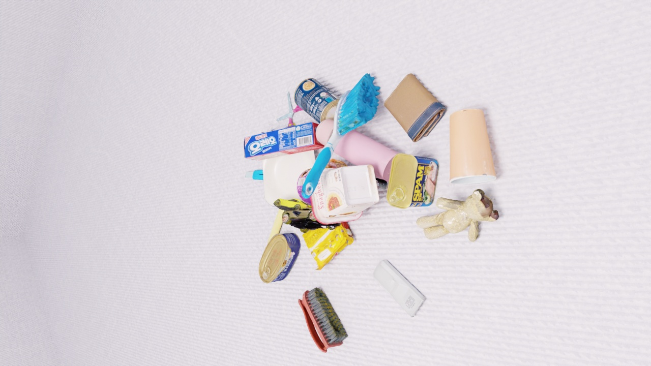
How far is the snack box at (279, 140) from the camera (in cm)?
111.4
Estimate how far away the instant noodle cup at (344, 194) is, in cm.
93.3
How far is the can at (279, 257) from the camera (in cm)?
119.4
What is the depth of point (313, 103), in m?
1.038
